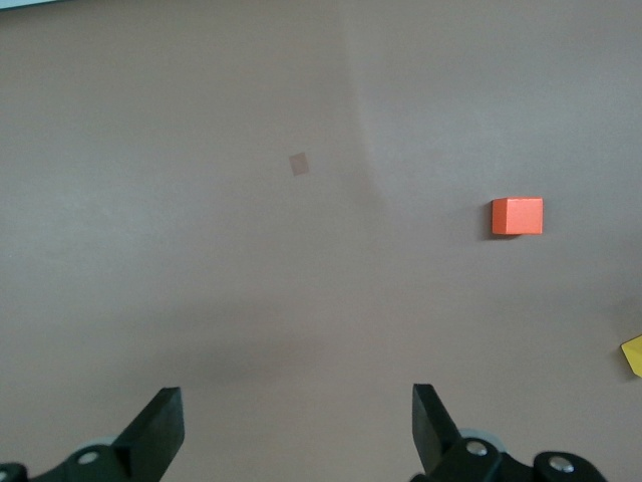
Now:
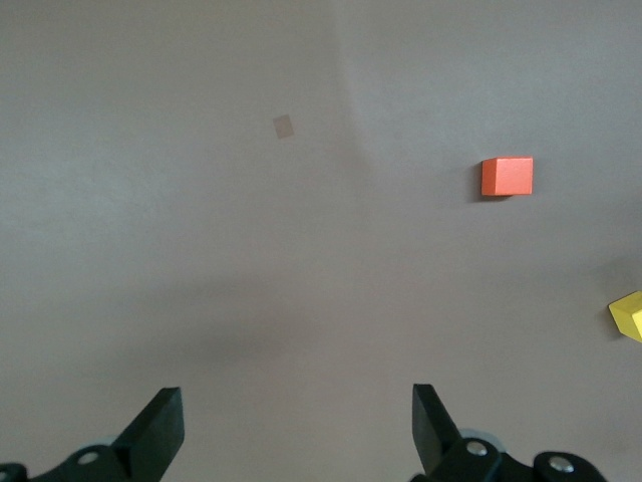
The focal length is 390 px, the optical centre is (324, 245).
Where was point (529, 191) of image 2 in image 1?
[539, 230]
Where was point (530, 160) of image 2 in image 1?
[540, 200]
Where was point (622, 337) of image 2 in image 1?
[636, 379]
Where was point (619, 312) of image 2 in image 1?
[632, 353]
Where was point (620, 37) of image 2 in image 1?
[623, 86]
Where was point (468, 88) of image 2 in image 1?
[479, 131]
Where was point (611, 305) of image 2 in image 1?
[624, 345]
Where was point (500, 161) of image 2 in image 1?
[510, 201]
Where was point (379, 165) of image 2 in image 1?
[392, 202]
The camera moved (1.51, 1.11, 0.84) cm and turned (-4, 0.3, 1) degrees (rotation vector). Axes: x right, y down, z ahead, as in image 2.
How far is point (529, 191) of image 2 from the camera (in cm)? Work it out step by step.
Match in image 1: (539, 230)
Lens distortion: small
Corrected for the turn = (539, 230) rotated by (4, -0.3, -1) degrees = (537, 199)
Disparity in x = 537 − 529 = 8 px, too small to triangulate
Estimated depth ≈ 50.2 cm
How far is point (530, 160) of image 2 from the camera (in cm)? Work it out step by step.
Match in image 1: (540, 200)
Lens distortion: small
Corrected for the turn = (540, 200) rotated by (4, -0.3, -1) degrees = (539, 169)
Disparity in x = 539 − 530 = 9 px, too small to triangulate
Estimated depth ≈ 50.0 cm
